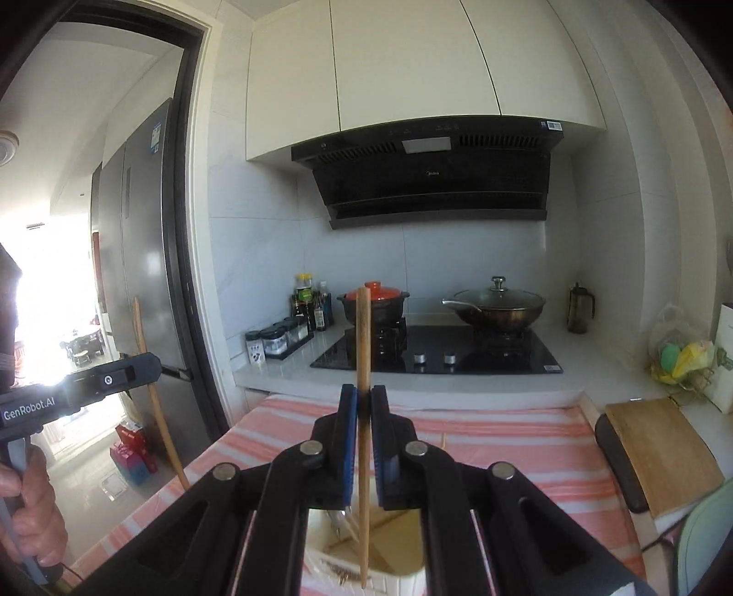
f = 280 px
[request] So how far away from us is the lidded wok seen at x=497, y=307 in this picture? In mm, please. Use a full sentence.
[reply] From where the picture was taken, the lidded wok seen at x=497, y=307 is about 721 mm away.
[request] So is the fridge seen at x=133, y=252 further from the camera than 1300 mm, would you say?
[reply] No
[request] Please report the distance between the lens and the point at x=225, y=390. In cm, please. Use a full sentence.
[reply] From the viewpoint of this photo, the point at x=225, y=390 is 81.4 cm away.
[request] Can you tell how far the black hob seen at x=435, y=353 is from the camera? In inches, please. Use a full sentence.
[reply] The estimated depth of the black hob seen at x=435, y=353 from the camera is 33.5 in.
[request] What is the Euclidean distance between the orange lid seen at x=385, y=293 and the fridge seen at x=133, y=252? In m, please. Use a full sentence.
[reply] The estimated distance from the fridge seen at x=133, y=252 to the orange lid seen at x=385, y=293 is 1.033 m.
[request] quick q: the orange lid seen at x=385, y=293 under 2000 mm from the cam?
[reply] Yes
